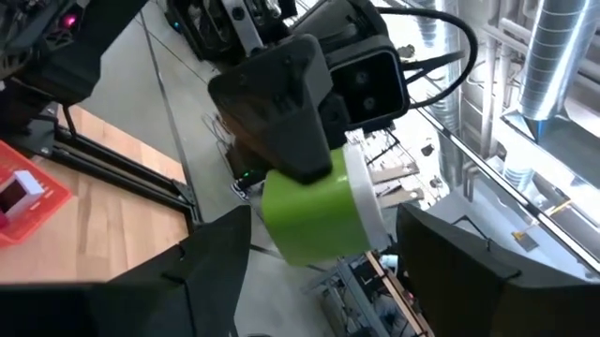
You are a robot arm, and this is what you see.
(1) how far away is the block near [314, 212] from the camera in this shot
Report lengths in centimeters. Leave out the unit.
Solution: 10.0
(2) how far left right up down to get on the block near [314, 212]
Report lengths in centimeters. Leave out the unit. Positive means left and down.
Solution: +0.5, -0.6
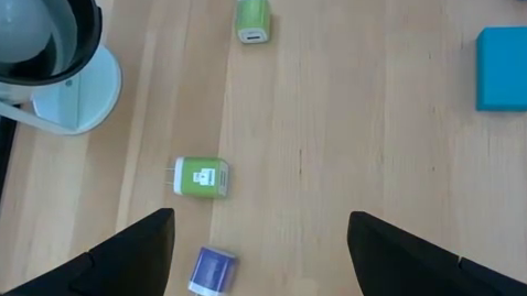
(3) how far away is the teal block near [507, 67] from the camera in this shot
Report lengths in centimeters. Leave out the unit.
Solution: 26.1
(4) how far left right up down to get on the teal block near [507, 67]
Report lengths in centimeters. Leave out the unit. Count left and down as positive.
Solution: -19.7, -3.3
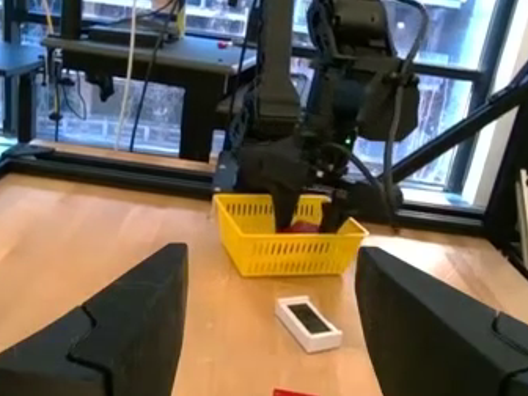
(5) how far away is the tray near [286, 250] from the camera in this shot
Report lengths in centimeters. Leave out the unit.
Solution: 53.2
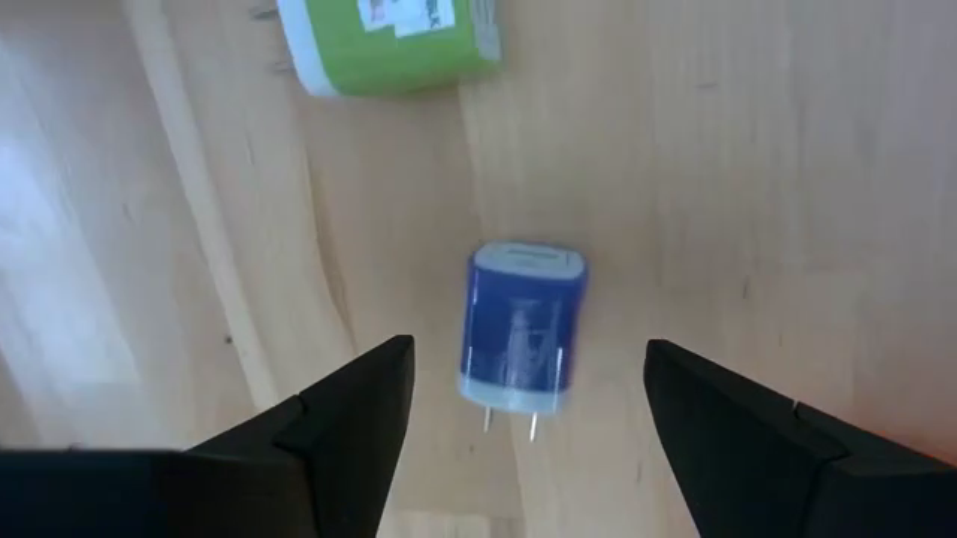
(6) how far away is the green white-labelled block near [391, 42] from the camera in this shot
Report lengths in centimeters. Leave out the unit.
Solution: 9.2
